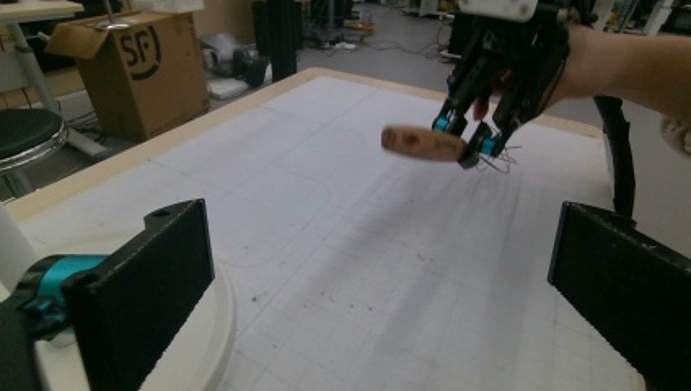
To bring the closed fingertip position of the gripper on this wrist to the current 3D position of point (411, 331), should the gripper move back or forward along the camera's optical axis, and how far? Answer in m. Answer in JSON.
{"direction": "forward", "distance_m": 0.145}

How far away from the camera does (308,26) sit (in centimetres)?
348.3

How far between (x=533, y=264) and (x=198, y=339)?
0.929ft

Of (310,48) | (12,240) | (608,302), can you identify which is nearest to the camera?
(608,302)

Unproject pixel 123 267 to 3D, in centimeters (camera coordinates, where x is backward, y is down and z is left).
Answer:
(-6.1, 1.3, 3.9)

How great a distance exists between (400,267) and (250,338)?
13.4 centimetres

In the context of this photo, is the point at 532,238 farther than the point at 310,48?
No

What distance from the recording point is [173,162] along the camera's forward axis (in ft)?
1.408

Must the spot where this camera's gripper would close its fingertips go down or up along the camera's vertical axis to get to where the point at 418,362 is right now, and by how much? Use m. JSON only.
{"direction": "down", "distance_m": 0.106}

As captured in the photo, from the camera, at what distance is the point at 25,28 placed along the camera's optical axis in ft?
5.678

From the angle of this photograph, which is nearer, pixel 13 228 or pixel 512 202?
pixel 13 228

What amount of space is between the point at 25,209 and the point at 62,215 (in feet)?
0.135

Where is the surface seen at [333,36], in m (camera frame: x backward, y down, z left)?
(-3.450, -1.556, 0.122)

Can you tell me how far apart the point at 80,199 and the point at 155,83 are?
1536 millimetres

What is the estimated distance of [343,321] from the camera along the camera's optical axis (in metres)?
0.262

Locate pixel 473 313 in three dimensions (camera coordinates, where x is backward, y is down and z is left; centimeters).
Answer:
(-27.3, 9.1, -9.9)

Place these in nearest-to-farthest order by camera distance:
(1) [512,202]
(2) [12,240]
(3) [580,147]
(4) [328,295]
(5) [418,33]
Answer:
(2) [12,240], (4) [328,295], (1) [512,202], (3) [580,147], (5) [418,33]

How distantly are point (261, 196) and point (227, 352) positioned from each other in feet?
0.594

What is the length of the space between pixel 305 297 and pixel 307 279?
0.73 inches

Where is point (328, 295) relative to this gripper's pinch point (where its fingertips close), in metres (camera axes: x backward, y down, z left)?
(-0.167, 0.072, 0.023)

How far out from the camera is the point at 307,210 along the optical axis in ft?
1.196

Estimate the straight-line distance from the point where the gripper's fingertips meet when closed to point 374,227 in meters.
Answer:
0.238

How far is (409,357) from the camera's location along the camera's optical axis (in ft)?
0.791

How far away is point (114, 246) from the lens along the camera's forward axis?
29.6 cm

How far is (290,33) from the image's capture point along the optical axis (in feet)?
6.911

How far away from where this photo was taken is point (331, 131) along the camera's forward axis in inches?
20.47

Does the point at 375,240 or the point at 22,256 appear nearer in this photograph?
the point at 22,256
